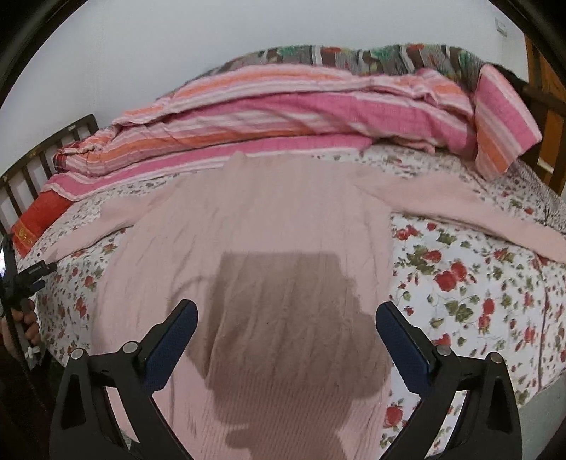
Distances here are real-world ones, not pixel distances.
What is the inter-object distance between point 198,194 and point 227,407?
1.080 feet

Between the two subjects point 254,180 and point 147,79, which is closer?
point 254,180

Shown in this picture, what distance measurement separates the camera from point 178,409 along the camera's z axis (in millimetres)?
114

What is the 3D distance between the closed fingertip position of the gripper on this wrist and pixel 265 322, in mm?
47

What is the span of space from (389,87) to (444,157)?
224 millimetres

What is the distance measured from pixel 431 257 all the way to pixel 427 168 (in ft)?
0.918

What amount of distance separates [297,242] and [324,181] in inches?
5.73

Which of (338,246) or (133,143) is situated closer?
(338,246)

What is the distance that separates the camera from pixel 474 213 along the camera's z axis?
0.215 meters

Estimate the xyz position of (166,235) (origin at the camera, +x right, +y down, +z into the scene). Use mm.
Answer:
(-164, -8, 262)

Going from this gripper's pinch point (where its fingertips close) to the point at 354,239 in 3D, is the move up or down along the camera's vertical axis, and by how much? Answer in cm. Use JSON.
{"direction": "up", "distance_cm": 3.8}

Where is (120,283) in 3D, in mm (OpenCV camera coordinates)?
(-201, 50, 202)

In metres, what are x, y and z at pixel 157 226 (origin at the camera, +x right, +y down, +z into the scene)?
(-0.194, -0.022, 0.284)

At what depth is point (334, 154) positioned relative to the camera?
427 mm

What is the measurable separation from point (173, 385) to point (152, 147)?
0.631 m

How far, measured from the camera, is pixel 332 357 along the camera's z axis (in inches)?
5.56

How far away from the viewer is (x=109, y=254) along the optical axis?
255mm

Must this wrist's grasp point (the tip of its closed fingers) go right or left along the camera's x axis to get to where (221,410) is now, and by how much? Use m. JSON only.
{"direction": "left", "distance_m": 0.050}

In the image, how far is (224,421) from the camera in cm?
11.5

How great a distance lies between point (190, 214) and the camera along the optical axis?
0.299 meters

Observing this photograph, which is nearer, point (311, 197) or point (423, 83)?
point (311, 197)

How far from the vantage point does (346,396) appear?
124mm

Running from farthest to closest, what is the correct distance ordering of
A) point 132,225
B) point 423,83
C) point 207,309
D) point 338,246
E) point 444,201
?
1. point 423,83
2. point 132,225
3. point 444,201
4. point 338,246
5. point 207,309

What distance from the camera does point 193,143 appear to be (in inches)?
19.94

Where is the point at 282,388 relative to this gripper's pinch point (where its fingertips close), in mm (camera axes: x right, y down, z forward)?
(-5, 69, 3)

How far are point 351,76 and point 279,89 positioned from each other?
0.207 metres

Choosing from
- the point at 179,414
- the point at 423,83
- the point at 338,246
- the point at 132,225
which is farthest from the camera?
the point at 423,83
